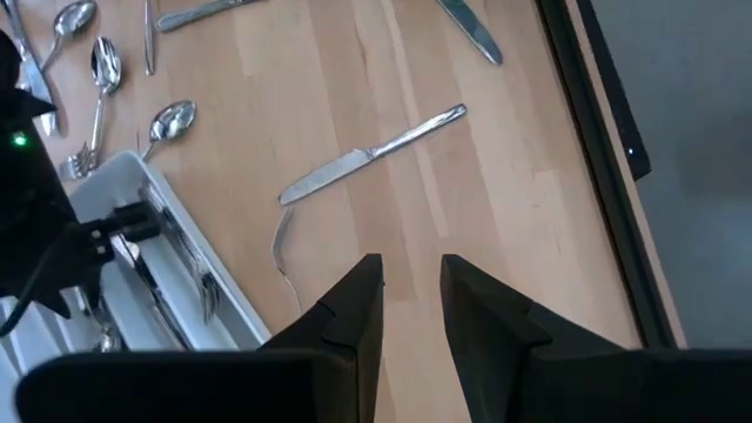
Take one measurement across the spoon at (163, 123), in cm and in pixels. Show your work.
Actual size ~ 3.7 cm
Edge pixels: (157, 114), (174, 139)
Size in the image = sqrt((174 - 157)**2 + (139 - 114)**2) = 30 px
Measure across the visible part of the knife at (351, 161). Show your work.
Actual size ~ 22.4 cm
Edge pixels: (279, 199), (463, 104)
Size in the image = sqrt((463 - 279)**2 + (199 - 104)**2) = 207 px
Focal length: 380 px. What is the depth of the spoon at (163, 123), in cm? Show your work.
Depth = focal length * actual size / size in the image = 380 * 3.7 / 30 = 46.9 cm
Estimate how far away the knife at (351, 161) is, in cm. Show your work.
Depth = focal length * actual size / size in the image = 380 * 22.4 / 207 = 41.1 cm
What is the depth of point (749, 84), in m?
1.15
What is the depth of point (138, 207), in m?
0.40
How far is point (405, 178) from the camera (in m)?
0.41
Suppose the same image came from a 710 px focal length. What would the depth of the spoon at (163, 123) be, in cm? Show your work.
Depth = focal length * actual size / size in the image = 710 * 3.7 / 30 = 87.6 cm
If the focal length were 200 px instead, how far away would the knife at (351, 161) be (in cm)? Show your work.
Depth = focal length * actual size / size in the image = 200 * 22.4 / 207 = 21.6 cm
